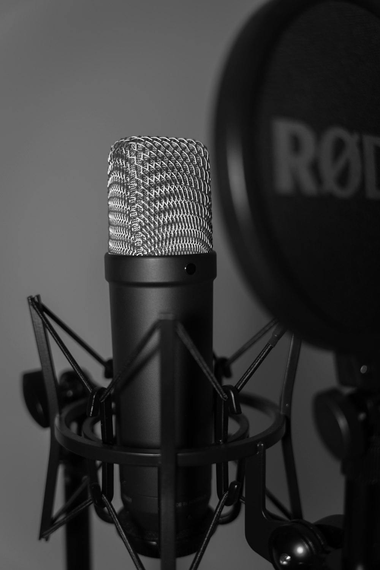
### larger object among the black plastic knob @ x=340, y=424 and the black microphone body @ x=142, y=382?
The black microphone body.

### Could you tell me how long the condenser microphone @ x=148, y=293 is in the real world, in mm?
187mm.

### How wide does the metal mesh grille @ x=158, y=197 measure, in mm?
45mm.

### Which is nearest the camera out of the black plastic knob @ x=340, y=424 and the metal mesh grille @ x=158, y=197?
The black plastic knob.

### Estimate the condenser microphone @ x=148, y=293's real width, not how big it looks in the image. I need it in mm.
45mm.

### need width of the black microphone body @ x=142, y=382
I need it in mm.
43mm.

